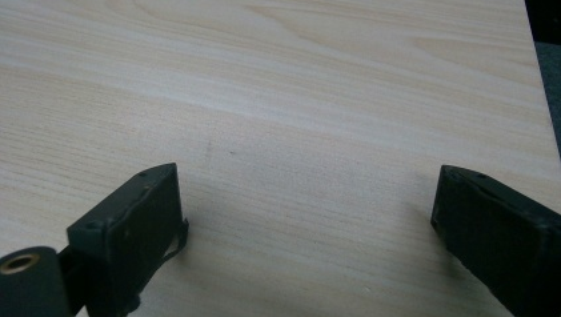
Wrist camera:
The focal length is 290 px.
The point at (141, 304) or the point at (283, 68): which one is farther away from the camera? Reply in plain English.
When the point at (141, 304) and the point at (283, 68) are compared by camera distance, the farther is the point at (283, 68).
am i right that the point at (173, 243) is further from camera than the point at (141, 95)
No.
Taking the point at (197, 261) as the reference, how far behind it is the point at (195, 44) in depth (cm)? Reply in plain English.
From the viewpoint, the point at (195, 44) is farther than the point at (197, 261) by approximately 4.7 cm.
